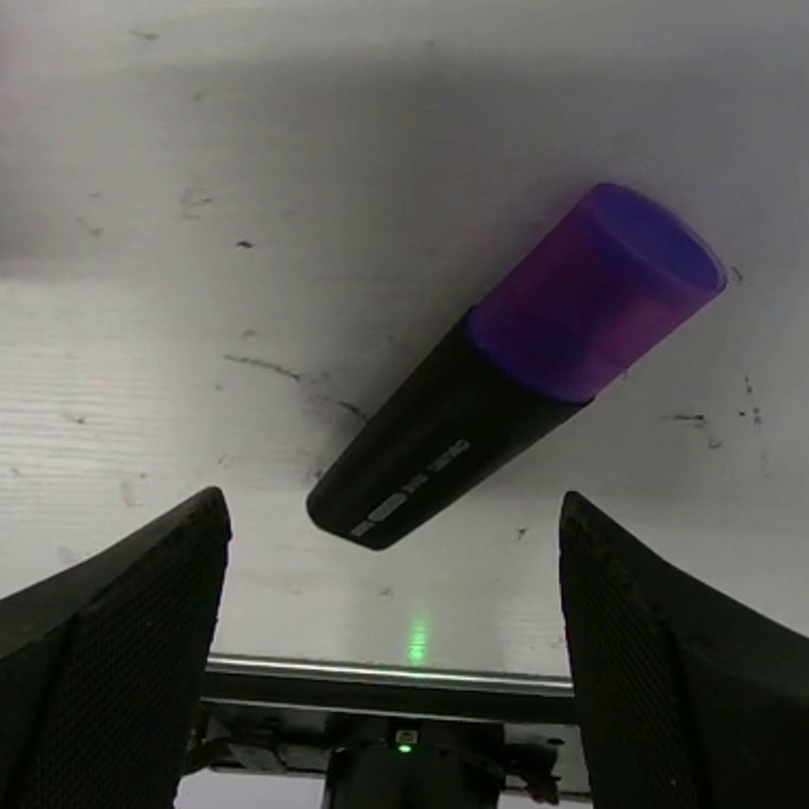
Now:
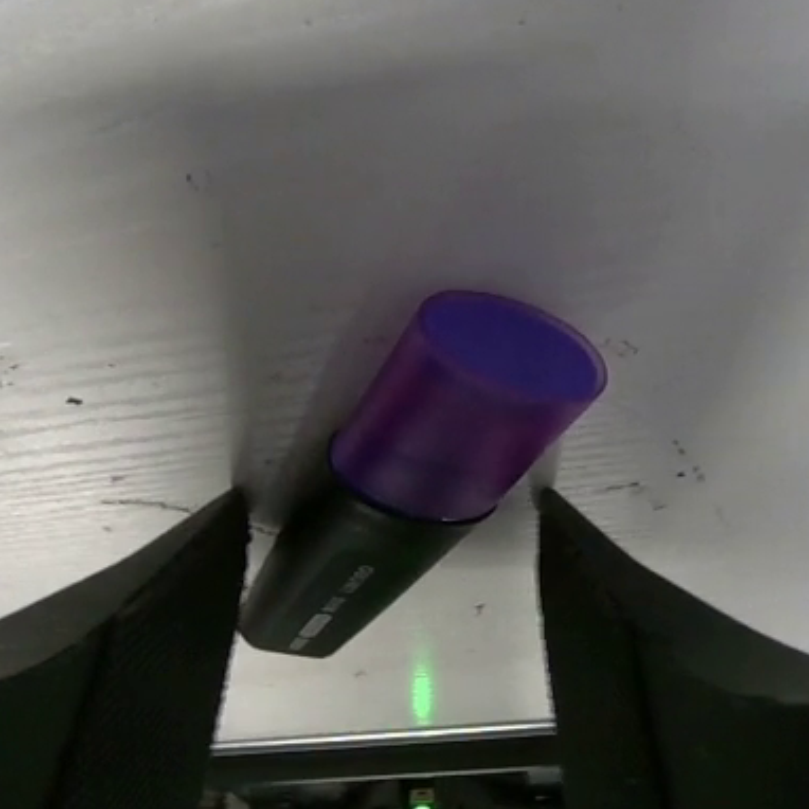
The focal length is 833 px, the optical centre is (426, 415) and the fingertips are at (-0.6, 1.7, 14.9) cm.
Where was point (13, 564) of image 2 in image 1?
[115, 412]
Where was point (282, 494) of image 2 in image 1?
[390, 375]
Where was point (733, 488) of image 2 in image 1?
[785, 442]
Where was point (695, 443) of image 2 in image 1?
[763, 385]
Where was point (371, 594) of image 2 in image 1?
[452, 478]
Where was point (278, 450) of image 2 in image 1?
[403, 326]
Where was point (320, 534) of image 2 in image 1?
[432, 403]
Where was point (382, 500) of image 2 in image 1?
[506, 366]
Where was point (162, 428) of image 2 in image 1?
[309, 286]
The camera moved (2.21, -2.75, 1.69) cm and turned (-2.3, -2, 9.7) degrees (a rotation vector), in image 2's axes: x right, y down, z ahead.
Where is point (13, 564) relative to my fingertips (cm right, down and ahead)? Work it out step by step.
In image 1: (115, 412)
Lens distortion: small
With the camera's turn undone = (115, 412) rotated by (2.3, 2, -9.7) degrees = (149, 428)
Shift in x = 149 − 13 = 136 px
Pixels from centre = 149 − 426 = -277 px
Depth = (focal length × move right − pixels from centre × move ahead) / shift = (833 × 2.21 − (-277) × 1.69) / 136 = (1840.93 − (-468.13)) / 136 = 2309.06 / 136 = 17.0 cm
Right of the camera = (x − centre x) × depth / focal length = (13 − 426) × 17.0 / 833 = -8.4 cm
Down from the camera = (y − centre y) × depth / focal length = (564 − 415) × 17.0 / 833 = 3.0 cm
From the fingertips = (right, down, depth) − fingertips = (-8.4, 3.0, 17.0) − (-0.6, 1.7, 14.9) = (-7.8, 1.3, 2.1) cm
Would the fingertips close on that exact spot? no
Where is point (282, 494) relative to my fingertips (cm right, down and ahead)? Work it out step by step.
In image 1: (390, 375)
Lens distortion: small
With the camera's turn undone = (390, 375) rotated by (2.3, 2, -9.7) degrees = (410, 346)
Shift in y = 346 − 494 = -148 px
Pixels from centre = 346 − 415 = -69 px
Depth = (focal length × move down − pixels from centre × move ahead) / shift = (833 × (-2.75) − (-69) × 1.69) / (-148) = (-2290.75 − (-116.61)) / (-148) = -2174.14 / (-148) = 14.7 cm
Right of the camera = (x − centre x) × depth / focal length = (282 − 426) × 14.7 / 833 = -2.5 cm
Down from the camera = (y − centre y) × depth / focal length = (494 − 415) × 14.7 / 833 = 1.4 cm
From the fingertips = (right, down, depth) − fingertips = (-2.5, 1.4, 14.7) − (-0.6, 1.7, 14.9) = (-1.9, -0.3, -0.2) cm
Would the fingertips close on that exact spot? yes
